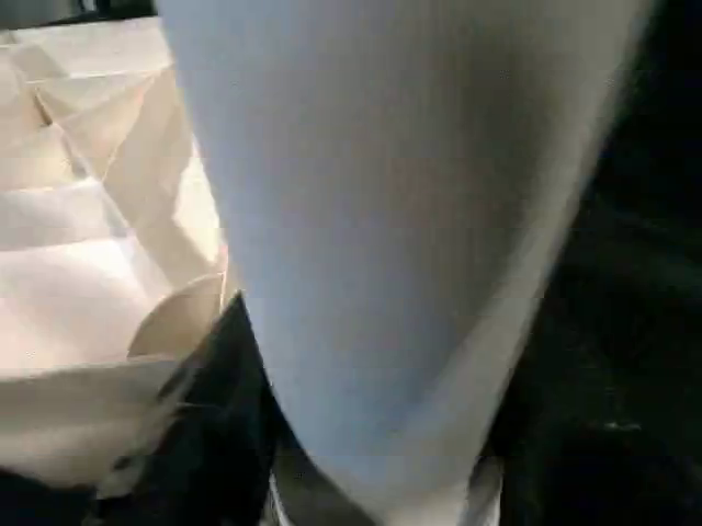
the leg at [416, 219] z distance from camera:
45 mm.
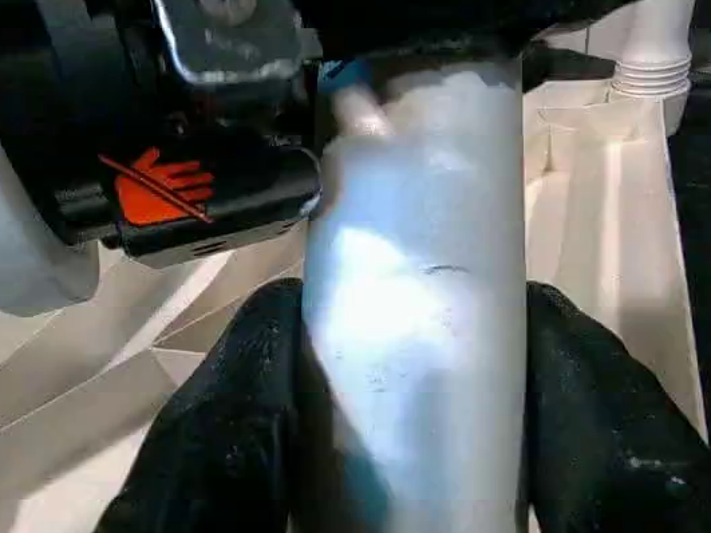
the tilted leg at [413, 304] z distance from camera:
83 mm.
